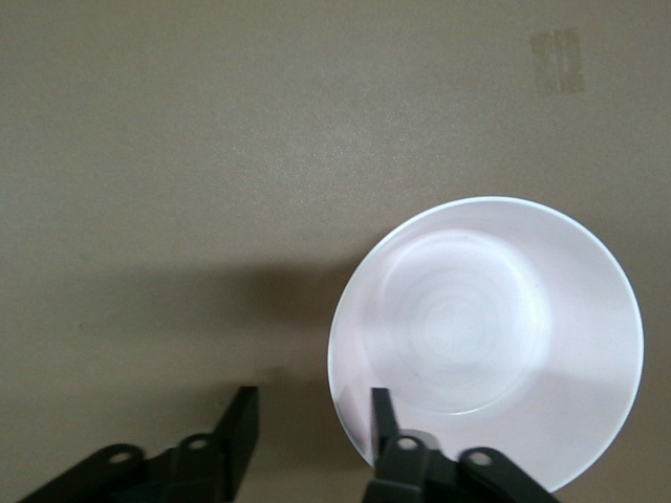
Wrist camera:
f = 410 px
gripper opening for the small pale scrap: 2.1 centimetres.
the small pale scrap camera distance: 18.3 centimetres.
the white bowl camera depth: 19.1 centimetres.
